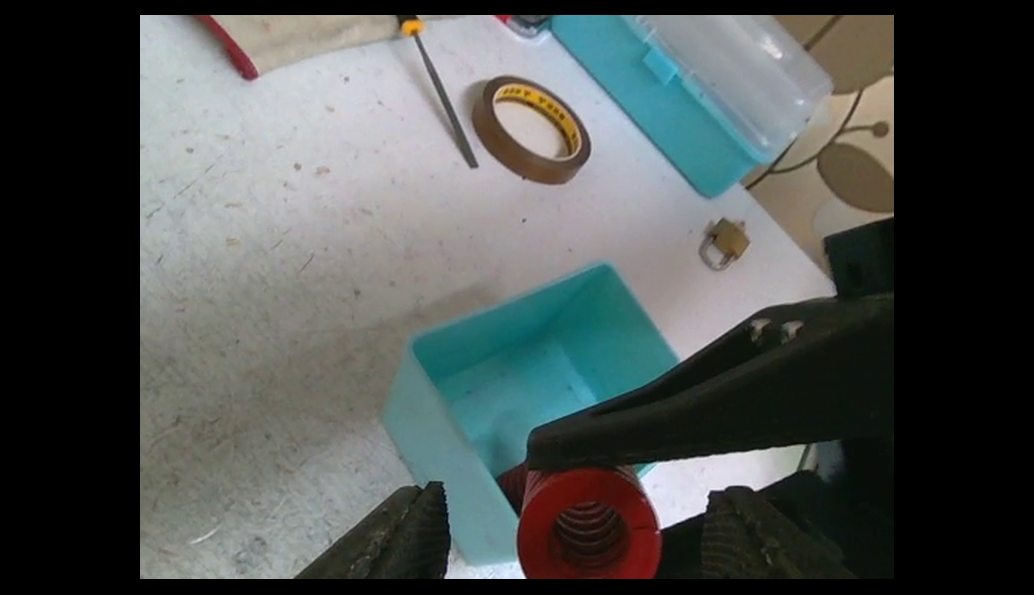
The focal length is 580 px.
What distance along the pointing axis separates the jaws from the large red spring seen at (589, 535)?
About 0.011 m

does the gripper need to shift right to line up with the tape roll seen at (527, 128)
No

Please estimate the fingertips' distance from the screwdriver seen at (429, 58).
About 0.449 m

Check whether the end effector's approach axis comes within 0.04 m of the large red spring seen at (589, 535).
Yes

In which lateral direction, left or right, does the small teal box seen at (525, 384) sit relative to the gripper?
Left

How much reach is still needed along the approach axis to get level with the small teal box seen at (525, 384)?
About 0.225 m

